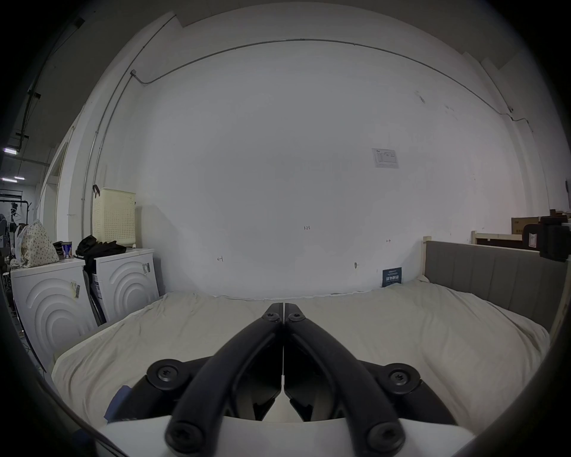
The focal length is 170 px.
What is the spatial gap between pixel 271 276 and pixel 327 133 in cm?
113.5

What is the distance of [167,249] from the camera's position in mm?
1220

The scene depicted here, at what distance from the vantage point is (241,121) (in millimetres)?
1163

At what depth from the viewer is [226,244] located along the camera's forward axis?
1181 millimetres

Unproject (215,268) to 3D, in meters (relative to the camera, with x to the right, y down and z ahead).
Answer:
(-0.533, 0.295, 1.188)

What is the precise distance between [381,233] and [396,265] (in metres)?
0.29

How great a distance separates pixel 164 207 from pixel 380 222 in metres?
1.75

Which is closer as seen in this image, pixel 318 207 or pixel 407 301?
pixel 407 301

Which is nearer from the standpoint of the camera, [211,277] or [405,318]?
[405,318]

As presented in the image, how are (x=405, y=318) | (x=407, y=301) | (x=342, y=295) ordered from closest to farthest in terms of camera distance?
(x=405, y=318)
(x=407, y=301)
(x=342, y=295)

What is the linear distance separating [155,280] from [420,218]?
7.273 feet

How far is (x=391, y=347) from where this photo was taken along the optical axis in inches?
17.18

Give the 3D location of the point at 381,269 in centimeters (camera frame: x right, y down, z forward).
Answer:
(70.8, 29.5, 111.2)

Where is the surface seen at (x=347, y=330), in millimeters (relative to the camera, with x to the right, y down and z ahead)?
(266, 437, 622)

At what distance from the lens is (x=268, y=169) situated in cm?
115.7

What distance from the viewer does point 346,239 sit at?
1130 mm

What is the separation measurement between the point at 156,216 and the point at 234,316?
1136 mm

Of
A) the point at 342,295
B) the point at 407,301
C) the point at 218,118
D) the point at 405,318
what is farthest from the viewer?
the point at 218,118

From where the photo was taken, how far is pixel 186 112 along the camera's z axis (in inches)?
47.05

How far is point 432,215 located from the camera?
1079 mm

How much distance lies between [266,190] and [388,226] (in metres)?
0.93

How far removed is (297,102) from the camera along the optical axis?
1135 mm

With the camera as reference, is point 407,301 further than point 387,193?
No
